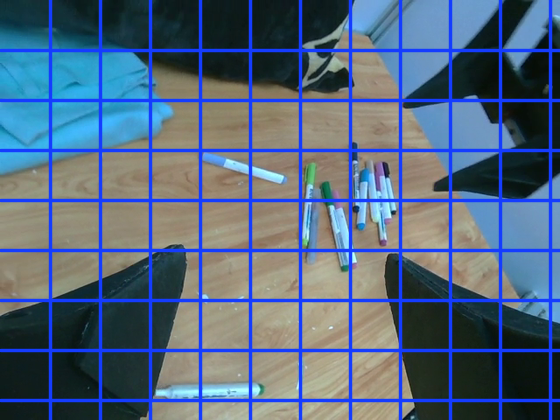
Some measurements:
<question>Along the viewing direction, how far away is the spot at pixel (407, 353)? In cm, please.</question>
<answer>~11.8 cm.</answer>
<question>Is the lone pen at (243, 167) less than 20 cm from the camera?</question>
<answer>Nope.</answer>
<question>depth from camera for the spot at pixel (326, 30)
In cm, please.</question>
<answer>~49.0 cm.</answer>
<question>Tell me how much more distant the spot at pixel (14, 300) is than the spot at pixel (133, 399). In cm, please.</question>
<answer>~17.9 cm.</answer>
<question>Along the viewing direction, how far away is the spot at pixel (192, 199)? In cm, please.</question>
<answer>~40.6 cm.</answer>
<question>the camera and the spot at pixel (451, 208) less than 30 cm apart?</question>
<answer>Nope.</answer>
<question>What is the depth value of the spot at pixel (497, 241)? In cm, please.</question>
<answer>~76.4 cm.</answer>
